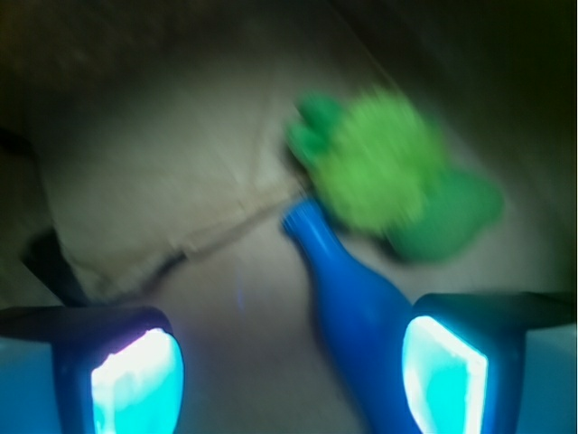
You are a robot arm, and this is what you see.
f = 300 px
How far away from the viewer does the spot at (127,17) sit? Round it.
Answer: 14 centimeters
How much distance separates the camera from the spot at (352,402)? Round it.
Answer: 11 centimeters
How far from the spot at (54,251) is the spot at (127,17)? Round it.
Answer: 12 centimeters
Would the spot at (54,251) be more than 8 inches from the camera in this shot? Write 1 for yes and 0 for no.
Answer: 0
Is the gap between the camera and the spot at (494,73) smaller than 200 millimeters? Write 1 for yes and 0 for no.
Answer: 1
